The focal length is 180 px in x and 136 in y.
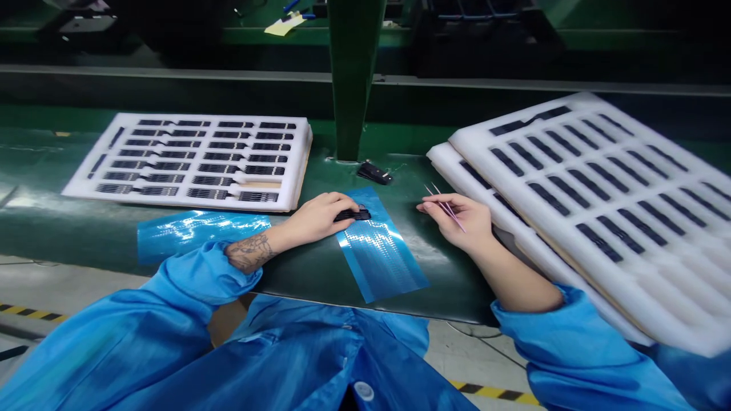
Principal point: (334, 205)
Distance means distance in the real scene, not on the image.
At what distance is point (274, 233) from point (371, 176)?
0.745ft

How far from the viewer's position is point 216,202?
31.0 centimetres

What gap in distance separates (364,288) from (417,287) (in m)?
0.086

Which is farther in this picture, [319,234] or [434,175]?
[434,175]

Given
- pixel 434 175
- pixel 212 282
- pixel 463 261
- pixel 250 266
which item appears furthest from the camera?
pixel 434 175

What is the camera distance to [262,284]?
12.58 inches

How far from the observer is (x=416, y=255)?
311 mm

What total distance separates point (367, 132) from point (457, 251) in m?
0.379

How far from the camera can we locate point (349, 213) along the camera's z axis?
31.8cm

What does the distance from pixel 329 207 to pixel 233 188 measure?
0.177m

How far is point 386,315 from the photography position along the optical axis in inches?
15.57

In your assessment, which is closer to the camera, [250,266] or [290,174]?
[250,266]

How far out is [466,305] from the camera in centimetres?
28.1

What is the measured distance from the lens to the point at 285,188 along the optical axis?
30.9cm

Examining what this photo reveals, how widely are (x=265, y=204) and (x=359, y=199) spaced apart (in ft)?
0.570

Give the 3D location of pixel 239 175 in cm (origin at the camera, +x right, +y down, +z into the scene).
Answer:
(-17.1, -7.3, 32.4)

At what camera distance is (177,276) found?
9.38 inches

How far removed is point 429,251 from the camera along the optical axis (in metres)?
0.314

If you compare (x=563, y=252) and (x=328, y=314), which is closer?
(x=563, y=252)

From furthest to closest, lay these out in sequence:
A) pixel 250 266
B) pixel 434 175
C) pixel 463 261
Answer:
pixel 434 175, pixel 463 261, pixel 250 266

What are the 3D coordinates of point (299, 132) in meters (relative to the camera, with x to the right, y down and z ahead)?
(-0.069, -0.191, 0.351)

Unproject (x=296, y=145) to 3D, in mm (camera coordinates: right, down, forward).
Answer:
(-73, -152, 342)

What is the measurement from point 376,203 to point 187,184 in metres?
0.350
